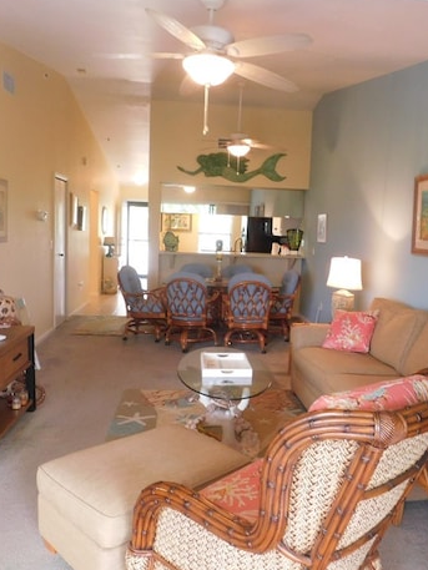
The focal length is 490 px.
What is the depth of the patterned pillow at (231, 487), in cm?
176.3
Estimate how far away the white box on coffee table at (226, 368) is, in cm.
310.7
